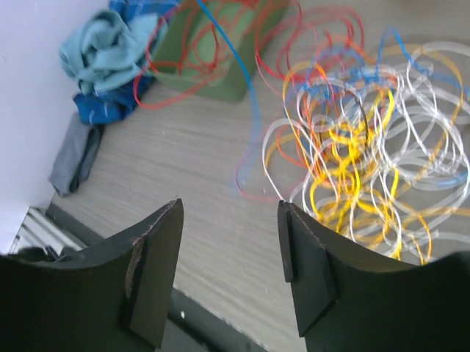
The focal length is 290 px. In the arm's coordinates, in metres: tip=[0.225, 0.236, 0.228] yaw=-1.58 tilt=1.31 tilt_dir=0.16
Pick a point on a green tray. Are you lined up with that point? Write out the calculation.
Green tray: at (229, 88)
Going straight down, the gripper lands at: (332, 254)
Gap right in the image ≈ -0.108 m
Gap up in the image ≈ 0.235 m
Image right, in the arm's axes = (cos(yaw), sin(yaw)) = (cos(-1.58), sin(-1.58)) = (-0.009, -1.000)
Image up, in the arm's axes = (-sin(yaw), cos(yaw)) = (1.000, -0.009)
Move = gap right × image right + gap up × image up = -0.108 × (-0.009, -1.000) + 0.235 × (1.000, -0.009) = (0.236, 0.106) m
Goal = tip + move = (0.225, 0.236) + (0.236, 0.106) = (0.461, 0.342) m
Distance to move = √(0.236² + 0.106²) = 0.259 m
Lined up (within 0.02 m)? 0.259 ≥ 0.02, so no
